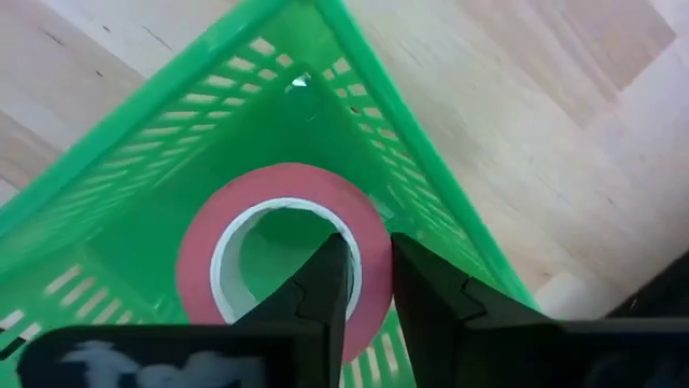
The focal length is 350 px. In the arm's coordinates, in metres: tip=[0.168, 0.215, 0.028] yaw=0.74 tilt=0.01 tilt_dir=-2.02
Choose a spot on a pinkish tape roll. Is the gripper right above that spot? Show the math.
Pinkish tape roll: pixel (205, 259)
Where the gripper would land: (378, 254)
Gap right in the image ~ -0.049 m
Gap up in the image ~ 0.004 m
Image right, in the arm's axes = (cos(yaw), sin(yaw)) = (cos(0.74), sin(0.74)) = (0.738, 0.674)
Image up, in the arm's axes = (-sin(yaw), cos(yaw)) = (-0.674, 0.738)
Move = gap right * image right + gap up * image up = -0.049 * (0.738, 0.674) + 0.004 * (-0.674, 0.738) = (-0.039, -0.030) m
New position = tip + move = (0.168, 0.215) + (-0.039, -0.030) = (0.129, 0.185) m
Length of the move = sqrt((-0.039)**2 + (-0.030)**2) = 0.049 m
Lined up (within 0.02 m)? 0.049 >= 0.02, so no
